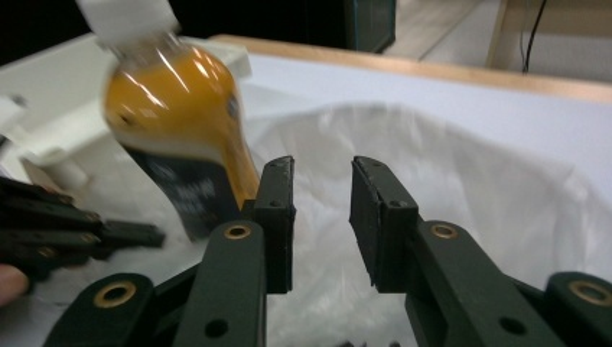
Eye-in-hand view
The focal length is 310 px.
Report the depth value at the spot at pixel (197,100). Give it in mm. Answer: Roughly 130 millimetres from the viewpoint.
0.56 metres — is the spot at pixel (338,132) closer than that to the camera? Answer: yep
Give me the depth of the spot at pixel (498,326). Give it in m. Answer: 0.046 metres, roughly.
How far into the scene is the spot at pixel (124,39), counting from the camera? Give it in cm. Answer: Depth: 11.6 centimetres.
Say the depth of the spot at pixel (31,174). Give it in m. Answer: Maybe 0.212 metres.
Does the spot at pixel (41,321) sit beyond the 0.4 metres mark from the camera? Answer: nope
